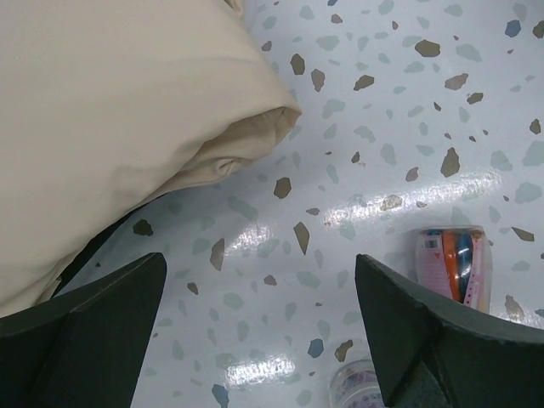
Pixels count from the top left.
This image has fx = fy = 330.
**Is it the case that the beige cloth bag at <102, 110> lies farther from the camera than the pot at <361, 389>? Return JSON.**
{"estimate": false}

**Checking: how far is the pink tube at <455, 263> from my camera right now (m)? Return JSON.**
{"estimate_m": 0.222}

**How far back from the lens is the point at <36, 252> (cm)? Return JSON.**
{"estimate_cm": 14.5}

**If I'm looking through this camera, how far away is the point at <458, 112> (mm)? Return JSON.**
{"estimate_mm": 276}

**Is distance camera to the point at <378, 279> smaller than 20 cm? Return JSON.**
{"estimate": true}

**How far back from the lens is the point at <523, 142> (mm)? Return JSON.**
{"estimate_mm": 267}

